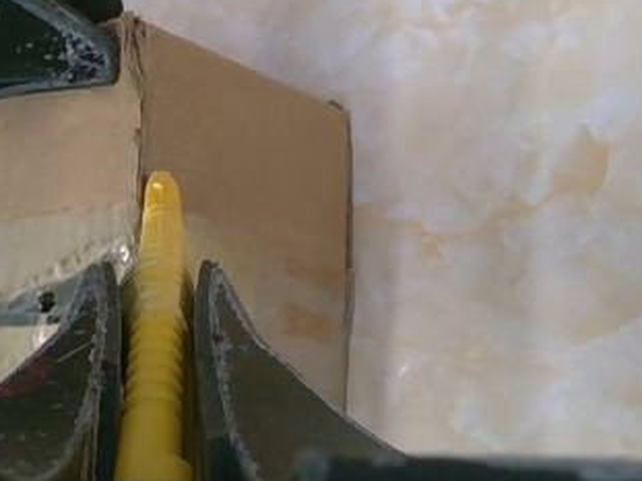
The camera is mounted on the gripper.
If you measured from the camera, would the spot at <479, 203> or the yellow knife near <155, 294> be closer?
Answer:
yellow knife near <155, 294>
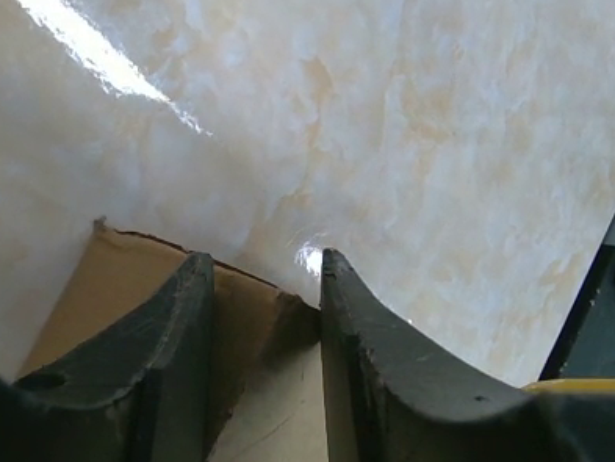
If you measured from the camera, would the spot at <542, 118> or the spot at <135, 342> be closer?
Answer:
spot at <135, 342>
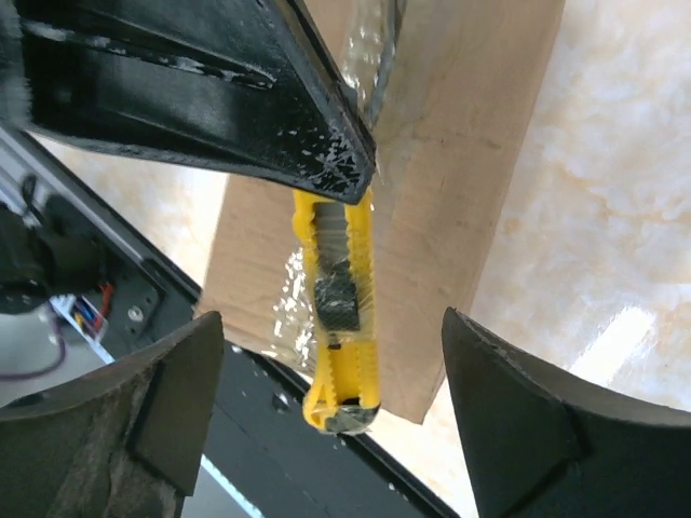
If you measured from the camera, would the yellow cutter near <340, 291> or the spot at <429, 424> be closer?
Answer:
yellow cutter near <340, 291>
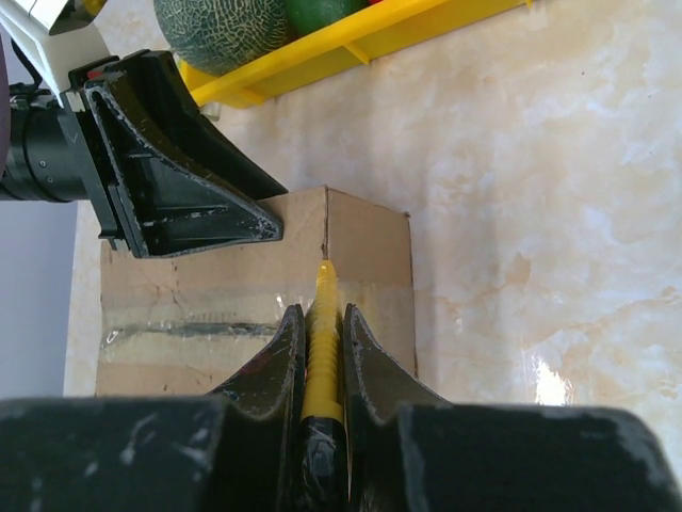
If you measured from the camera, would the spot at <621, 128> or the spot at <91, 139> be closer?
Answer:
spot at <91, 139>
